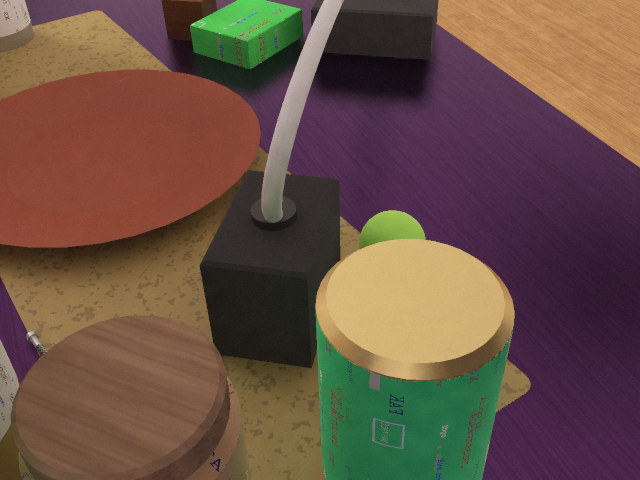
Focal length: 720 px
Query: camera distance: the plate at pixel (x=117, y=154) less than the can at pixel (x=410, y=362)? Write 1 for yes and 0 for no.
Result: 0
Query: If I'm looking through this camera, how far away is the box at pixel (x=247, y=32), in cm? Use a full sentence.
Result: Measured from the camera, the box at pixel (x=247, y=32) is 65.4 cm away.
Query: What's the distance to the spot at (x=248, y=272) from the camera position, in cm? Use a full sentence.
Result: The distance between the lens and the spot at (x=248, y=272) is 34.7 cm.
